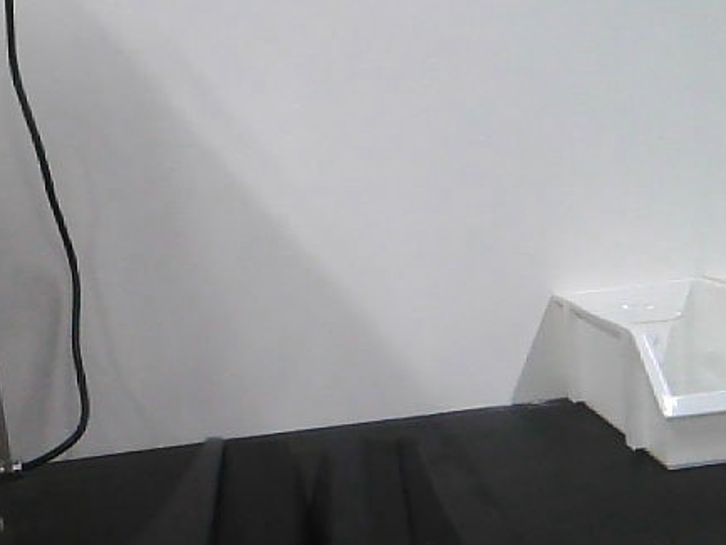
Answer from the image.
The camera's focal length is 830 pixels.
Is the camera closer to the surface at (477, 218) than to the surface at (311, 503)? True or false? -> False
Range to the surface at (661, 101), in centimetres? -> 85.6 centimeters
Work out how far the surface at (10, 403) is from the camera's viewpoint. (Unit: centimetres) -> 80.5 centimeters
Tell me how far into the scene the surface at (25, 19) sits, measured from the camera. (Unit: centimetres) -> 77.1 centimeters
